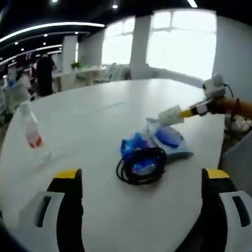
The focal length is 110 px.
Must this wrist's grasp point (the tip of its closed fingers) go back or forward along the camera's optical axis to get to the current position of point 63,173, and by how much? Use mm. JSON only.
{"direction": "back", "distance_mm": 40}

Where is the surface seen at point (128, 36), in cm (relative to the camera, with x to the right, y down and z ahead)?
(-3.2, -285.1, 273.4)

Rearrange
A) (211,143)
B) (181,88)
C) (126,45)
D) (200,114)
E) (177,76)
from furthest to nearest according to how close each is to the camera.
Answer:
(126,45) > (177,76) > (181,88) > (211,143) > (200,114)

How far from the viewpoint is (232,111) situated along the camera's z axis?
0.222m

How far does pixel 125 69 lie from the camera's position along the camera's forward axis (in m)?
2.358

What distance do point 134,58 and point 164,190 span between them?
131.99 inches

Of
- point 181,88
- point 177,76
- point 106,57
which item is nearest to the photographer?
point 181,88

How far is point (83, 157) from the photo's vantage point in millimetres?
290

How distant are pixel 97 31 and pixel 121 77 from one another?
3538mm

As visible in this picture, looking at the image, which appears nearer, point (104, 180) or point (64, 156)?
point (104, 180)

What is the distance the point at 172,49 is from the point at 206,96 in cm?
248.8

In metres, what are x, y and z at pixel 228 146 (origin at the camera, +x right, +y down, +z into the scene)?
(1.579, 0.346, 1.167)

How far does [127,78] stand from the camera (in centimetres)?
258.1

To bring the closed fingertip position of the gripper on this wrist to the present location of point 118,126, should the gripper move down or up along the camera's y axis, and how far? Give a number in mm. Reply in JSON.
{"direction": "up", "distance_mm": 46}

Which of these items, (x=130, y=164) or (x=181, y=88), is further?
(x=181, y=88)

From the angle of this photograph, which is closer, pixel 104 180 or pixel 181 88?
pixel 104 180

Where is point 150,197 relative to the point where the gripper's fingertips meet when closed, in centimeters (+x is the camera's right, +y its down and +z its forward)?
(3.3, 10.5, 7.4)

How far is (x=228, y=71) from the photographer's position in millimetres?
1237

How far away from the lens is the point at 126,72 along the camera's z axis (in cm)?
241.5

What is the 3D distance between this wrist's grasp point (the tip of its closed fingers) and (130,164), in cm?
14.1

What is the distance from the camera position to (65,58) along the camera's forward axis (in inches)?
156.57

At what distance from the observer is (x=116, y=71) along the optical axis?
2.283 meters

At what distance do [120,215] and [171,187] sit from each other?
13.3 centimetres

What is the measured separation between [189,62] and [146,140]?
239.6 centimetres

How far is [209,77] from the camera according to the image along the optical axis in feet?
5.317

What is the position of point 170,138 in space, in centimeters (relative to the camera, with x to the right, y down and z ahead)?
(14.8, 4.2, 35.3)

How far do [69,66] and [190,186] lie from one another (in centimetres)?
581.8
